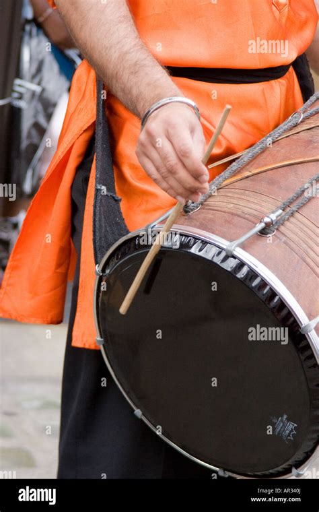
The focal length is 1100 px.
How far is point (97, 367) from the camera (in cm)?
181.3
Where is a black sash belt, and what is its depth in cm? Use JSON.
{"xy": [229, 75], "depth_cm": 171.8}
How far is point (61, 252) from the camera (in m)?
1.867
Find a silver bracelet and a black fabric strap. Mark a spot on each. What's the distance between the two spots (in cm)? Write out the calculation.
Silver bracelet: pixel (167, 103), depth ≈ 145.7 cm
Black fabric strap: pixel (105, 187), depth ≈ 169.3 cm
Difference in the image plane ≈ 13.4 cm
Depth difference = 169.3 − 145.7 = 23.6 cm
Total distance = √(difference in the image plane² + depth difference²) = √(13.4² + 23.6²) = 27.1 cm
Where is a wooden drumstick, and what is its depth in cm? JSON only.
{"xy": [167, 224], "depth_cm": 149.8}
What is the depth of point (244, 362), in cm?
153.9
